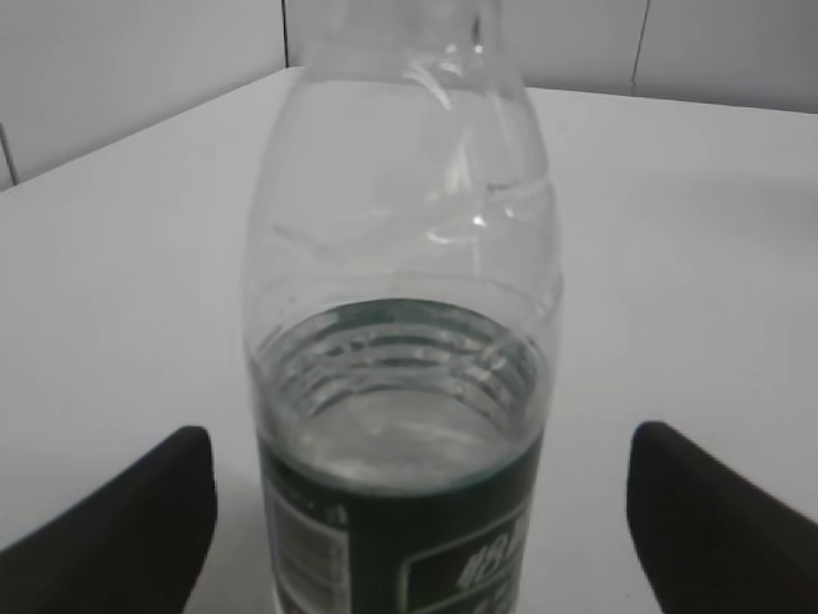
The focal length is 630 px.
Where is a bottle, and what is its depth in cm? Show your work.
Pixel: (404, 278)
Edges: (244, 307), (559, 307)
Size in the image = 559 - 244 = 315 px
Real size: about 14.1 cm
Depth = focal length * real size / size in the image = 630 * 14.1 / 315 = 28.2 cm
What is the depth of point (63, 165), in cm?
43.5
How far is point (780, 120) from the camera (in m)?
0.542
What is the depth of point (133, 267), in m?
0.310
